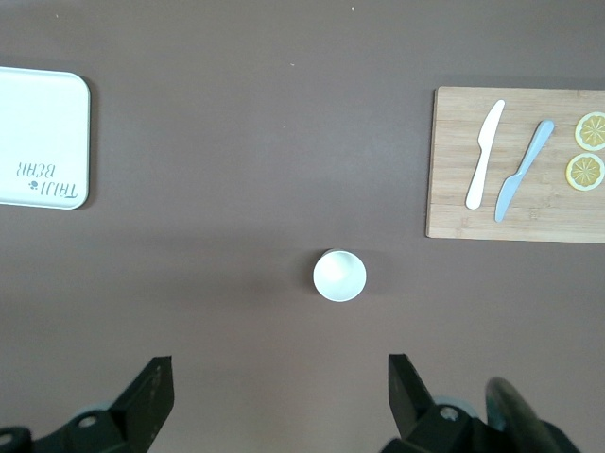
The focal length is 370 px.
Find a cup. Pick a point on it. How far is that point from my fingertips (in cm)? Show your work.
Where the fingertips would meet: at (280, 360), depth ≈ 16.4 cm
Cup: at (338, 273), depth ≈ 59.1 cm
Ahead = object depth - fingertip depth = 59.1 - 16.4 = 42.7 cm
Right of the fingertips ≈ 6.6 cm
Down from the fingertips ≈ 1.3 cm
Total distance = √(ahead² + right² + down²) = √(42.7² + 6.6² + 1.3²) = 43.2 cm
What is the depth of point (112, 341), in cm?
63.9
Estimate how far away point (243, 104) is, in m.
0.588
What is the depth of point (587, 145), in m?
0.571
